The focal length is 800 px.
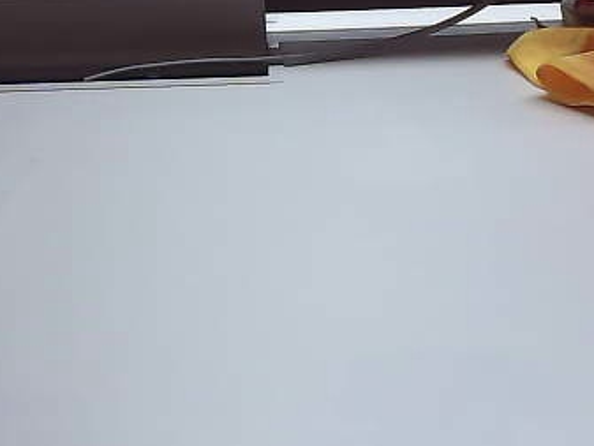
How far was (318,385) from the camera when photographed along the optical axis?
0.337 meters

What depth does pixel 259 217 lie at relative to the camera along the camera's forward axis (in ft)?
1.548

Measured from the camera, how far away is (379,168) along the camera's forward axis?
52.8 cm

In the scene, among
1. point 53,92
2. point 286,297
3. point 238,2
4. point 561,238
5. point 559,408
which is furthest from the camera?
point 238,2

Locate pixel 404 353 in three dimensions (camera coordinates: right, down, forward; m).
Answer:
(0.048, 0.058, 0.354)

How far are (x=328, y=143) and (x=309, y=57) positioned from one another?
0.196 metres

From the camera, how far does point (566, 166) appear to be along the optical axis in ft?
1.697

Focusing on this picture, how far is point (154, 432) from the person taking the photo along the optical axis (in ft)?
1.039

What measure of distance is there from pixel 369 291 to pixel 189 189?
161 millimetres

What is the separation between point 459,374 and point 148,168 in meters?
0.281

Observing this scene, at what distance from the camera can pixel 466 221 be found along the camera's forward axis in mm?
459

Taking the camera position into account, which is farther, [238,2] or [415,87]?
[238,2]

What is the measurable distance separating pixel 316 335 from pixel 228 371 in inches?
1.78

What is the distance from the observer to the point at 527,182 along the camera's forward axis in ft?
1.643

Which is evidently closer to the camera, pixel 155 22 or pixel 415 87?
pixel 415 87

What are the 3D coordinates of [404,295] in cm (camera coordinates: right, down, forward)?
(5.3, 3.6, 39.4)

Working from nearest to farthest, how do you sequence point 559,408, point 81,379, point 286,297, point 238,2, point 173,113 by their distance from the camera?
point 559,408 < point 81,379 < point 286,297 < point 173,113 < point 238,2

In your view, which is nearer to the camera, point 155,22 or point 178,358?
point 178,358

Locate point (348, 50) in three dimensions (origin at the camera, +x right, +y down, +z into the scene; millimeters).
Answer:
(47, -159, 746)

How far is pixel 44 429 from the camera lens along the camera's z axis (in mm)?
322

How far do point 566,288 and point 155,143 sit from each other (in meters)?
0.311

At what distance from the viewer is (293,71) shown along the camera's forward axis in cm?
70.9

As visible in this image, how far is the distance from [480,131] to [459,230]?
0.151 meters
